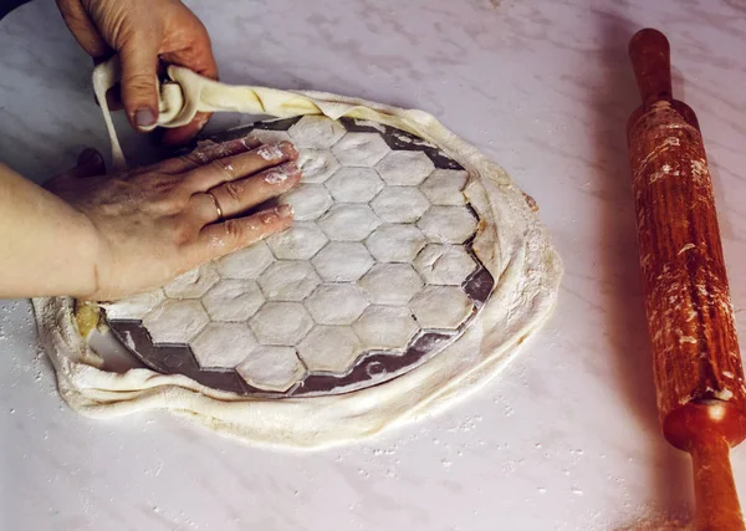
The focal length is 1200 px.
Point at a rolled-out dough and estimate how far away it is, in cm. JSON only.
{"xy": [336, 264], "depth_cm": 82.5}
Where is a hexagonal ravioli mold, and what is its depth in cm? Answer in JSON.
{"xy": [341, 266], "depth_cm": 82.3}
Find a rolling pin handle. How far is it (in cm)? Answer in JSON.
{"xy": [652, 65], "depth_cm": 92.3}
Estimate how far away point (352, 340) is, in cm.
78.2
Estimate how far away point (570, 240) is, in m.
0.864
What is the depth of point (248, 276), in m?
0.823
